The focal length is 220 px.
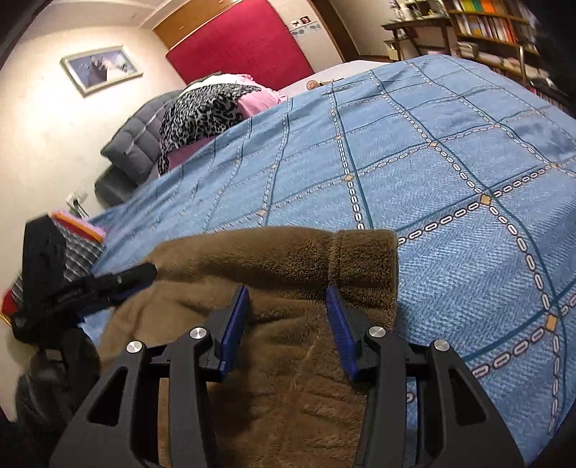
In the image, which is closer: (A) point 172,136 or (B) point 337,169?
(B) point 337,169

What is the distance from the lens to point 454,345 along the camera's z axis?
0.303 ft

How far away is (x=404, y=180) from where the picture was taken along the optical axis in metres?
0.218

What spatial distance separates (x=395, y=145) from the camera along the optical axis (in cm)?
26.4

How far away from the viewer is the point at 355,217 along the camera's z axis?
0.223 metres

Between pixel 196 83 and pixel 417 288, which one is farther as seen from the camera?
pixel 196 83

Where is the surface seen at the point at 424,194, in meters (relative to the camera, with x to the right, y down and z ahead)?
(0.141, -0.043, 0.191)

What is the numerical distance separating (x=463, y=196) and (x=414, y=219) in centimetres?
6.0

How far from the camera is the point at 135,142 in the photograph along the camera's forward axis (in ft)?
4.104

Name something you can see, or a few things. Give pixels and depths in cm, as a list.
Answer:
- grey headboard cushion [136,140]: 126.8 cm

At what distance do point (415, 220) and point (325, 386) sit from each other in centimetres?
16.1

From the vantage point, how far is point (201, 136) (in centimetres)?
98.1

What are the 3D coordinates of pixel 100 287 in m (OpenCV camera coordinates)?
(-0.151, 0.042, 0.131)

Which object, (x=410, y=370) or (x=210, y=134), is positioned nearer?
(x=410, y=370)

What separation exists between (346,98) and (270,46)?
3.075 meters

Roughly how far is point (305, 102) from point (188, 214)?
419 millimetres

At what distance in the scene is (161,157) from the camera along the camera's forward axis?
126.6 centimetres

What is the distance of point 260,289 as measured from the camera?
128 mm
